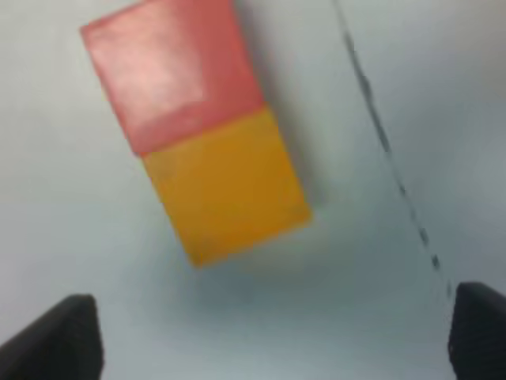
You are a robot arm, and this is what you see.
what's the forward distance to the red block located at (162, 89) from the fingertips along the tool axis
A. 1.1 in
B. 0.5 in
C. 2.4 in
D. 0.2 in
A
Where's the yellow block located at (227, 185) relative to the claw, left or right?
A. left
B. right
A
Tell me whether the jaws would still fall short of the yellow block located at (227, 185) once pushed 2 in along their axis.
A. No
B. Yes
A
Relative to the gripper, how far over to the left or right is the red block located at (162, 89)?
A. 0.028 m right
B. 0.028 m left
B
